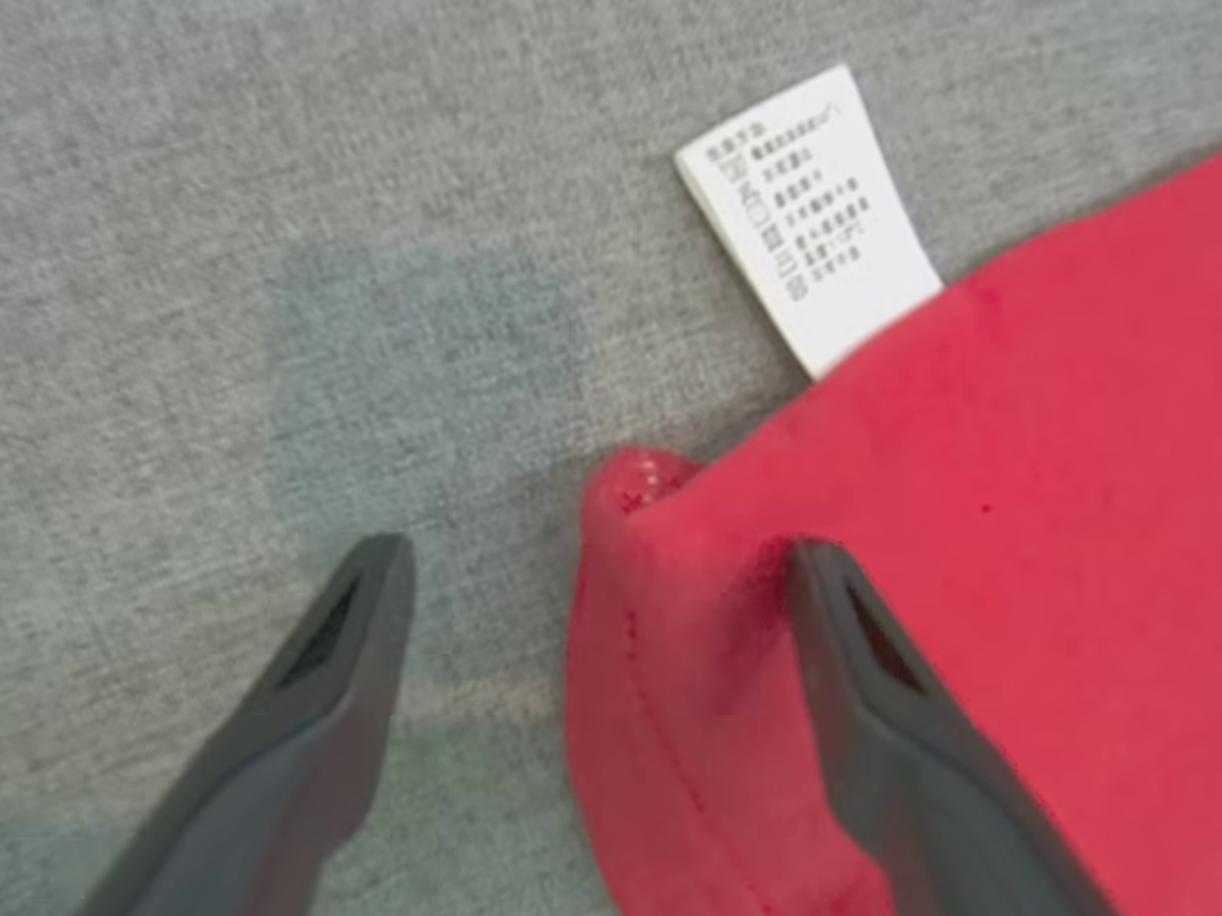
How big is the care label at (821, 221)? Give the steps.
Physical size ≈ 3.3 cm
Opposite edges: (754, 105), (883, 327)
Size in the image = sqrt((883 - 754)^2 + (327 - 105)^2) = 257 px
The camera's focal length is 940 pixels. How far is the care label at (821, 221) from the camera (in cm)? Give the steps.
Distance = focal length * physical size / size in the image = 940 * 3.3 / 257 = 12.1 cm
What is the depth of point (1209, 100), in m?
0.134
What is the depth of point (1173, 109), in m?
0.132
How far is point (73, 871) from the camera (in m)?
0.108
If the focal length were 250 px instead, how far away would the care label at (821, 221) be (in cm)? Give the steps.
Distance = focal length * physical size / size in the image = 250 * 3.3 / 257 = 3.2 cm
